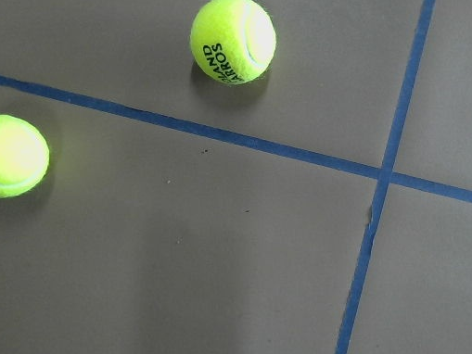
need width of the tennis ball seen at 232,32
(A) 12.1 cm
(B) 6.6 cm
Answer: (B)
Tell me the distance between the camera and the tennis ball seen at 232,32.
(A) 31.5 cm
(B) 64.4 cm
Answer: (A)
